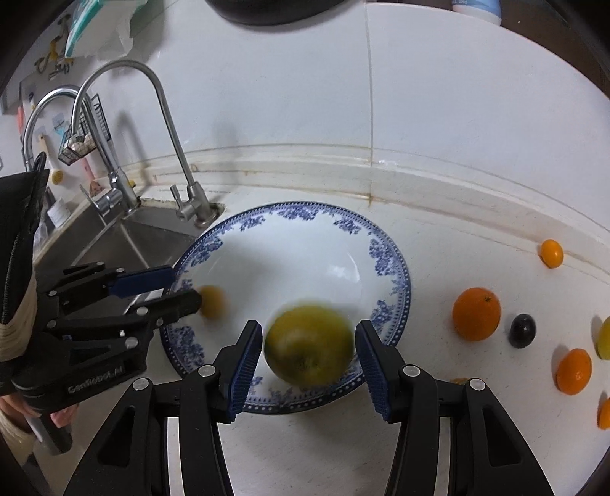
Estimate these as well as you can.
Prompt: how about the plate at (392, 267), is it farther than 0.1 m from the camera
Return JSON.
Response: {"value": true}

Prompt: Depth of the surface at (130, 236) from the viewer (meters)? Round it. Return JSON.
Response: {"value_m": 0.34}

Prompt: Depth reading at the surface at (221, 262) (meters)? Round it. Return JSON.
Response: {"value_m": 0.22}

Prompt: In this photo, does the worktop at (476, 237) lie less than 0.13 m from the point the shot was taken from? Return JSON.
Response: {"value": false}

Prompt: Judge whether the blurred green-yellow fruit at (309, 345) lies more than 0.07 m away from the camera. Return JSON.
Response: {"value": true}

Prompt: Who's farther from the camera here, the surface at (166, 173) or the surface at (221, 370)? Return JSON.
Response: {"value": "surface at (166, 173)"}

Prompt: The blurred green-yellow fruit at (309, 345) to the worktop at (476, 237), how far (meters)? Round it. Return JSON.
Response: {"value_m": 0.23}

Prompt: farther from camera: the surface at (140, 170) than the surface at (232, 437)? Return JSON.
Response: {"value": true}

